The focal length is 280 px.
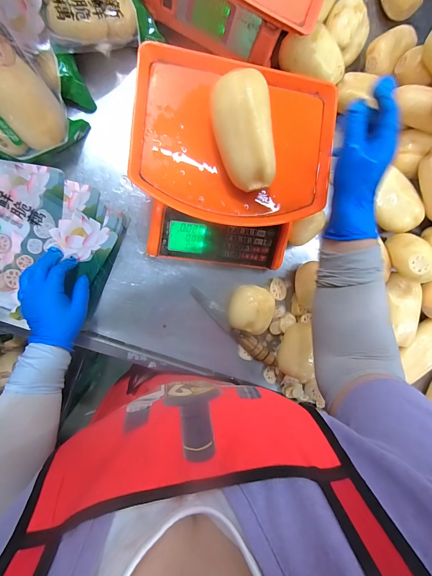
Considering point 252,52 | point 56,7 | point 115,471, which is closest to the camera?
point 115,471

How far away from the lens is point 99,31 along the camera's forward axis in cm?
41.9

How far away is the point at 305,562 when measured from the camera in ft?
0.508

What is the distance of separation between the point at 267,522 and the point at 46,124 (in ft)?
1.740

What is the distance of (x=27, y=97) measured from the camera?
0.372 metres

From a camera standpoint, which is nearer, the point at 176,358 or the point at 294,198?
the point at 294,198

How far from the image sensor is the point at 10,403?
0.347m

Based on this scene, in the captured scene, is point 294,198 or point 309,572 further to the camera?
point 294,198

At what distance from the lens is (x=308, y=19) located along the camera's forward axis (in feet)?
1.327

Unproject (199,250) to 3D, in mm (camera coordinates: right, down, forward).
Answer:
(-29, -65, 480)

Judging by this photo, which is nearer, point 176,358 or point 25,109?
point 25,109

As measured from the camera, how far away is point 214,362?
20.56 inches

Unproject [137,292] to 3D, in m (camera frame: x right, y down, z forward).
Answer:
(-0.143, 0.008, 0.504)

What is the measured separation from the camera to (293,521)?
0.171 meters

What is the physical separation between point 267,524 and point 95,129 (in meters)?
0.576

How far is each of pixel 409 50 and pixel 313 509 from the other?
696mm

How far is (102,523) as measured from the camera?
6.79 inches

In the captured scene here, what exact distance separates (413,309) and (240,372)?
0.347 m

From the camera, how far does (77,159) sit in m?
0.476

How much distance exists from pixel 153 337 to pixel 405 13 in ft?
2.534

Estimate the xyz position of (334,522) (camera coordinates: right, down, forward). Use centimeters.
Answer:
(7.3, 14.4, 17.0)

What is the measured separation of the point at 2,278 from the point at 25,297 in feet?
0.208

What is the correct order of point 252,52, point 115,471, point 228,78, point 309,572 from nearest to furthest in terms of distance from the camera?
point 309,572 → point 115,471 → point 228,78 → point 252,52
